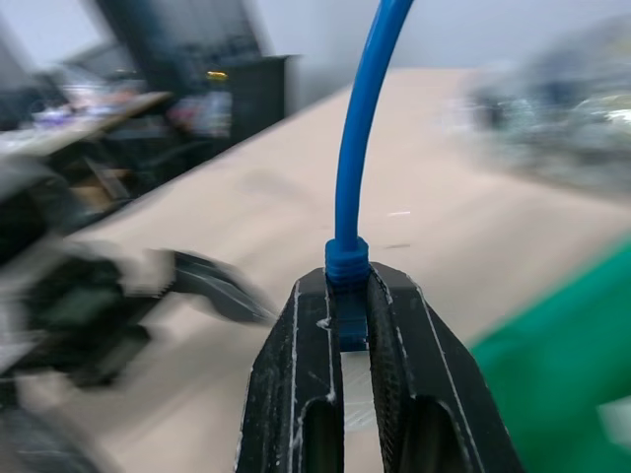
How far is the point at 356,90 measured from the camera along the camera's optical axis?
7.5 cm

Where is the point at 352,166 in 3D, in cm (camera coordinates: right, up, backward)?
(0.9, 1.5, -8.0)

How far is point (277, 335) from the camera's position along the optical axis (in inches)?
2.76

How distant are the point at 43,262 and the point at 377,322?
15.7cm

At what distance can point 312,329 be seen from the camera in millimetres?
68

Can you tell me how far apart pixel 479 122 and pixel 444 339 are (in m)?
0.337

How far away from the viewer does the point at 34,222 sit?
15.5cm

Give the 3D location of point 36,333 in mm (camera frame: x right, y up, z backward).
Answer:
(-117, -40, -167)

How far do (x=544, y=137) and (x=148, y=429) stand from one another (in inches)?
13.94

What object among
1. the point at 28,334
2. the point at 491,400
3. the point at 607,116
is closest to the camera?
the point at 491,400

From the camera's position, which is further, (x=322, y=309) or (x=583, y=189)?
(x=583, y=189)

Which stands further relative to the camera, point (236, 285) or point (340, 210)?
point (236, 285)

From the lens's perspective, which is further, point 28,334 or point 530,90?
point 530,90

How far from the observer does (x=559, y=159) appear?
0.302 m

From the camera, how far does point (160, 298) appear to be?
0.200 m

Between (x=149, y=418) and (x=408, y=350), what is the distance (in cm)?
25.6

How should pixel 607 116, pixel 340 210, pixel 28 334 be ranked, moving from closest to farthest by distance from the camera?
1. pixel 340 210
2. pixel 28 334
3. pixel 607 116

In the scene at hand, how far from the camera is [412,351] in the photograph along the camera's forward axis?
63 mm

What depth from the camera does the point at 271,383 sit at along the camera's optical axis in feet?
0.202

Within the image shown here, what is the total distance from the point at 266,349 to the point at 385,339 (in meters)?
0.021

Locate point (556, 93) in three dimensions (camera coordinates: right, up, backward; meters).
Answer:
(0.193, 0.116, -0.303)

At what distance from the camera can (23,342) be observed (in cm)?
16.5

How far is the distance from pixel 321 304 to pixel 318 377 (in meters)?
0.018
